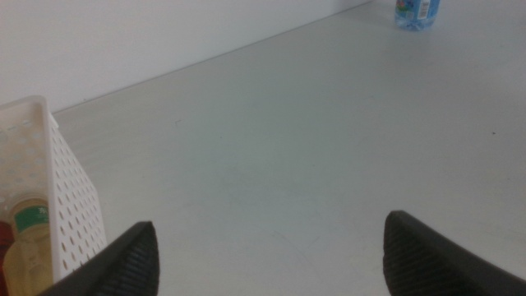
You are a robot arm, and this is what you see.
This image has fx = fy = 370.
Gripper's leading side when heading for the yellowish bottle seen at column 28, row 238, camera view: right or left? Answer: left
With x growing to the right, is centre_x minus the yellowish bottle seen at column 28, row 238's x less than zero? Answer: no
